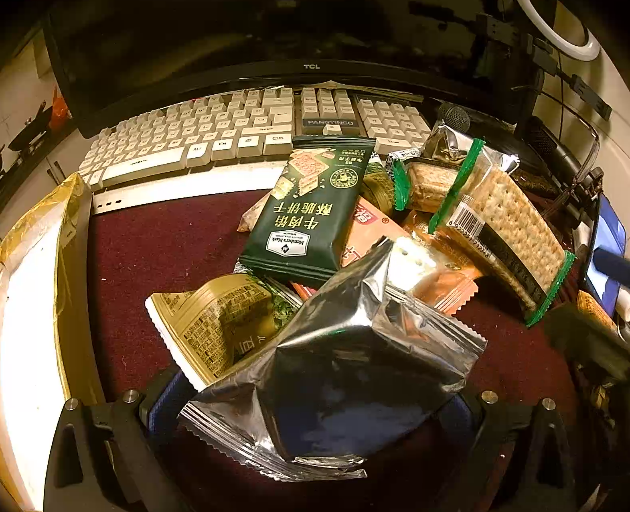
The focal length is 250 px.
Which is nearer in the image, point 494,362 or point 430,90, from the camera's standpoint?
point 494,362

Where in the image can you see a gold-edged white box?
(29, 316)

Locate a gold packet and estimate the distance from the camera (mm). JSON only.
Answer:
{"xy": [217, 320], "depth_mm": 89}

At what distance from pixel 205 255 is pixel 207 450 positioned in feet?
0.38

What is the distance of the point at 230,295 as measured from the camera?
9.4 cm

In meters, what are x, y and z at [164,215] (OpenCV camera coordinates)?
(-0.123, -0.035, 0.173)

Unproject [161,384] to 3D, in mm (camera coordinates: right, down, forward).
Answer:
(-57, 46, 68)

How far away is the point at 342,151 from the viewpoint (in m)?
0.13

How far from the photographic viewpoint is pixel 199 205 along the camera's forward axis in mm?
179

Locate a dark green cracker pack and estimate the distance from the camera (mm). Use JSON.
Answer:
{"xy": [309, 212], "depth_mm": 115}

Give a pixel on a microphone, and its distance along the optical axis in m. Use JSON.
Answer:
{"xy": [454, 115], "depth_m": 0.271}

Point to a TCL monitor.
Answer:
[249, 39]

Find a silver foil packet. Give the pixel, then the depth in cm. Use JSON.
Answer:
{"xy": [337, 368], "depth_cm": 6.0}

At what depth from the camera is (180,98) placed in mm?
238

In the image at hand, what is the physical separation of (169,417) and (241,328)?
0.156 ft

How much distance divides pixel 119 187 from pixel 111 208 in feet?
0.09

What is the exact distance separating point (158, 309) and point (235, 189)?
5.00 inches

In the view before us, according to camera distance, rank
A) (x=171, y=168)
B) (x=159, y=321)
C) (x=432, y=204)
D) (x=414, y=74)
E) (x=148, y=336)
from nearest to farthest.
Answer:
(x=159, y=321) < (x=148, y=336) < (x=432, y=204) < (x=171, y=168) < (x=414, y=74)

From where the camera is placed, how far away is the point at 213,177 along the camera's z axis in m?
0.19

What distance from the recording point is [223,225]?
0.539 feet

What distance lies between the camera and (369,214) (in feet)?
0.38

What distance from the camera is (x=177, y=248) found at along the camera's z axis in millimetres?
151

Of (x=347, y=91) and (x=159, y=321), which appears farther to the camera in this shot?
(x=347, y=91)
